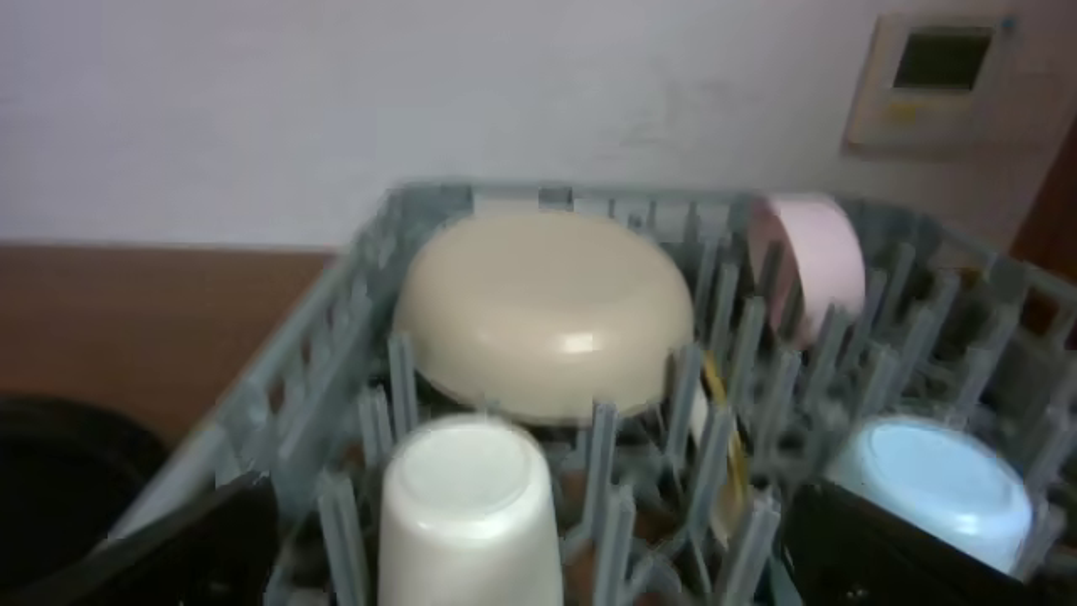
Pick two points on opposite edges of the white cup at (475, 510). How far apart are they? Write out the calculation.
Physical size: about 5.8 cm
Edge pixels: (381, 510), (554, 510)
Size in pixels = 554 - 381 = 173 px
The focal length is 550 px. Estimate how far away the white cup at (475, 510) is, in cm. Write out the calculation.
Depth = focal length * physical size / size in pixels = 550 * 5.8 / 173 = 18.4 cm
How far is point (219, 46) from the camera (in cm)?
52.3
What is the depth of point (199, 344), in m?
0.450
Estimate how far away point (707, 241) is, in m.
0.453
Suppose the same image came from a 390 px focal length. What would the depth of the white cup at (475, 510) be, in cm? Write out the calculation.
Depth = focal length * physical size / size in pixels = 390 * 5.8 / 173 = 13.1 cm
